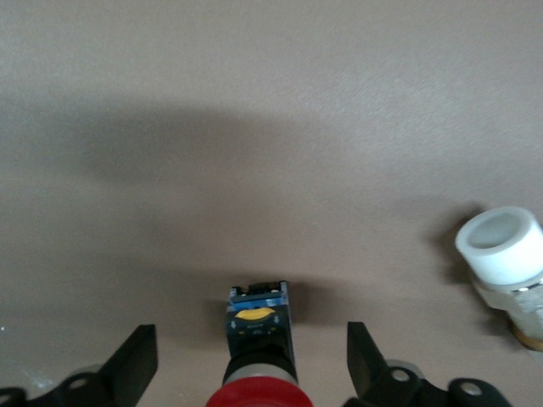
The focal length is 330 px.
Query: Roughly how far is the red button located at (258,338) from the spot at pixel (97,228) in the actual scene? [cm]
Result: Roughly 9.9 centimetres.
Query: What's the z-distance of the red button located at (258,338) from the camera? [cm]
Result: Roughly 14.1 centimetres.
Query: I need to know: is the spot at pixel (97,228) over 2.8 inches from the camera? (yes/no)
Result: Yes.
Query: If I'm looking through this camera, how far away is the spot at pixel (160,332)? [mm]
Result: Roughly 183 millimetres.
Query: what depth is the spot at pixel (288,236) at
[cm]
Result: Roughly 17.2 centimetres.
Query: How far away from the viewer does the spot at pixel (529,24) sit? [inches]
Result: Roughly 5.9 inches.
